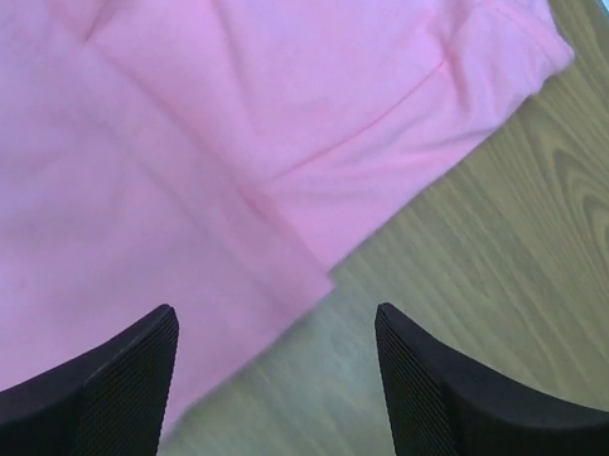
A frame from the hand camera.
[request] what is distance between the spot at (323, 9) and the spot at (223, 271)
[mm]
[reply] roughly 133 millimetres
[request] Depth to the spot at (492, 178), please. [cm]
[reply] roughly 25.8 centimetres
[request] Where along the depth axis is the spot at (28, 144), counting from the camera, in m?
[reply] roughly 0.220 metres
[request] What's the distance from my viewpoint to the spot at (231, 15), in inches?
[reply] roughly 9.2 inches
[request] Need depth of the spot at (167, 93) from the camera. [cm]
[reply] roughly 23.0 centimetres
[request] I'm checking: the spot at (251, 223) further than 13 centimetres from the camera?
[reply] yes
